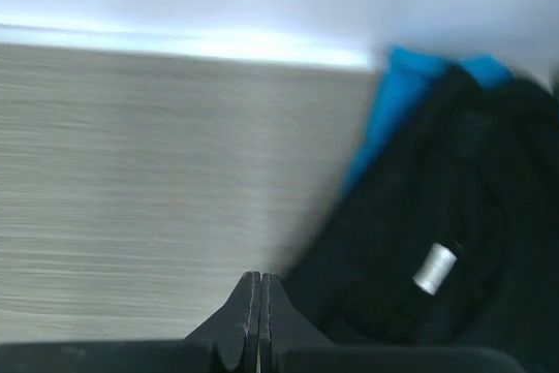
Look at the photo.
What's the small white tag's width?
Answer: 1.7 cm
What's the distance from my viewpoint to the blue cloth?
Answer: 29.8 cm
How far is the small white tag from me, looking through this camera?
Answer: 28.2 cm
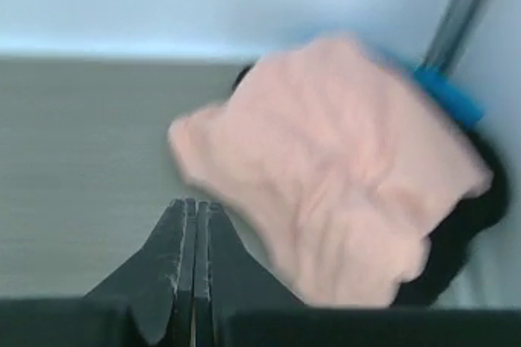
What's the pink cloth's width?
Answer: 23.1 cm
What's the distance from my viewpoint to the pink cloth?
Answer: 53.7 cm
